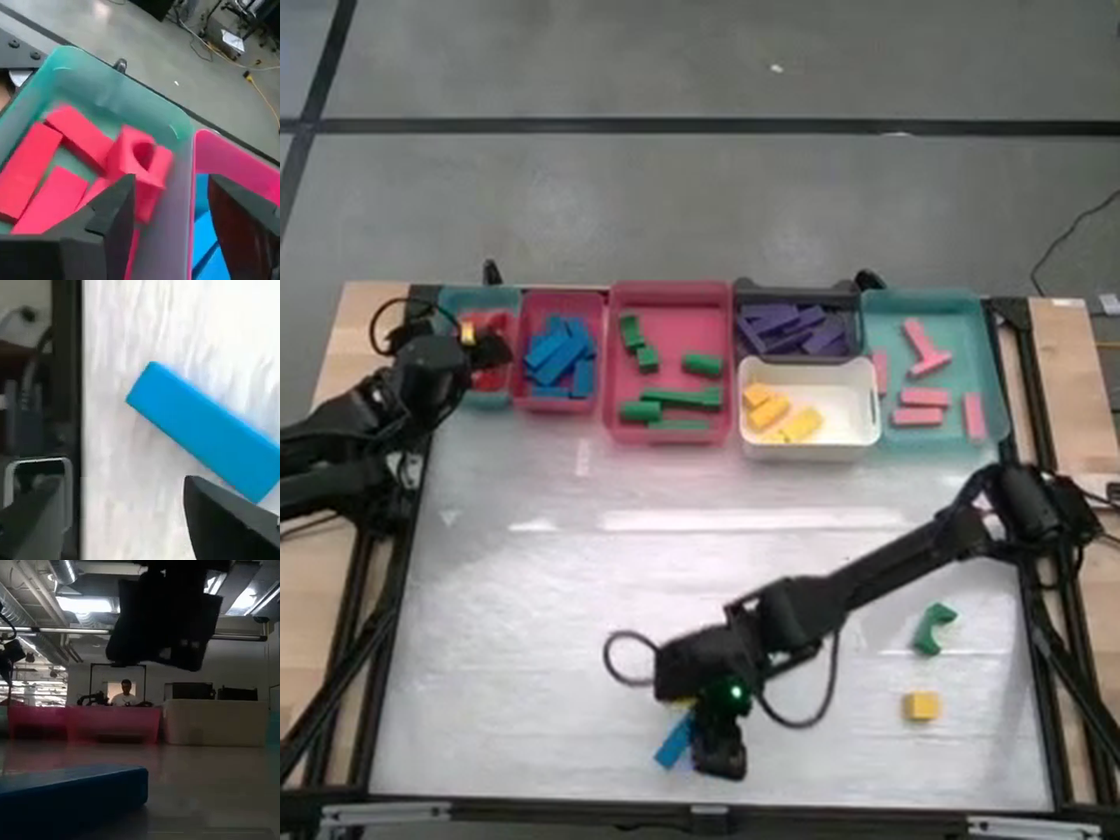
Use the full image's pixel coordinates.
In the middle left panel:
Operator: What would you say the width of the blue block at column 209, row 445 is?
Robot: Roughly 2.5 centimetres
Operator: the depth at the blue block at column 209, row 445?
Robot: Roughly 14.6 centimetres
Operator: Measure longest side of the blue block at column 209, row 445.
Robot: Roughly 7.5 centimetres
